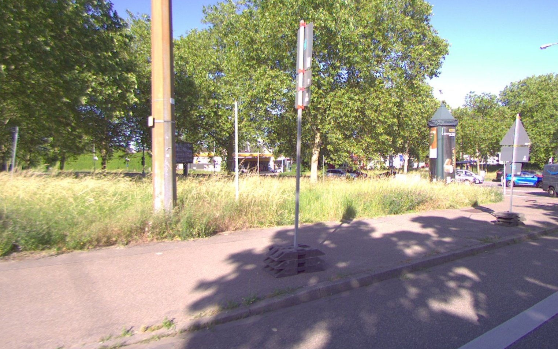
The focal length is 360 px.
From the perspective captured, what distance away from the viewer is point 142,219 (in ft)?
22.0

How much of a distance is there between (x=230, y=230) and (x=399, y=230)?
3.85m

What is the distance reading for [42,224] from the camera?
646 centimetres

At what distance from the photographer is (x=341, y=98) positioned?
25079 millimetres

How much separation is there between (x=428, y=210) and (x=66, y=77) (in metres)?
14.8

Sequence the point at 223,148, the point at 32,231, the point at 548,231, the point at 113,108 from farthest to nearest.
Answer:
the point at 223,148
the point at 113,108
the point at 548,231
the point at 32,231

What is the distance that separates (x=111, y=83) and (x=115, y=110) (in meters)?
1.22

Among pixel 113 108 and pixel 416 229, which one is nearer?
pixel 416 229

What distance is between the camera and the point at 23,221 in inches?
227

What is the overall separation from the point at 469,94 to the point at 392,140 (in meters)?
41.3

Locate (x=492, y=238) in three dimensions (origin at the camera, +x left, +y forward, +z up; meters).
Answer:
(-4.54, 7.58, -1.31)

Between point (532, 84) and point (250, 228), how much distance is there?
3369 inches

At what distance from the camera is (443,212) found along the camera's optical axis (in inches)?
447

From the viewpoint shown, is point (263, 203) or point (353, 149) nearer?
point (263, 203)

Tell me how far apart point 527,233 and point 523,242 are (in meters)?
0.80

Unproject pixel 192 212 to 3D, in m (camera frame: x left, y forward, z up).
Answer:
(1.87, 7.91, -0.79)

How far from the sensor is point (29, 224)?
6.05 m

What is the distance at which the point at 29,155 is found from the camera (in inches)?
2402

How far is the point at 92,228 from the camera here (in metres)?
6.47

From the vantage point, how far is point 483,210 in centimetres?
1246

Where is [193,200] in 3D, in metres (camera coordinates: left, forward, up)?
(1.79, 7.70, -0.52)

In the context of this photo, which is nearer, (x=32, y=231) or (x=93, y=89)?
(x=32, y=231)

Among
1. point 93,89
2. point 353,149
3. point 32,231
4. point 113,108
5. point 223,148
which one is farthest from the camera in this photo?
point 223,148
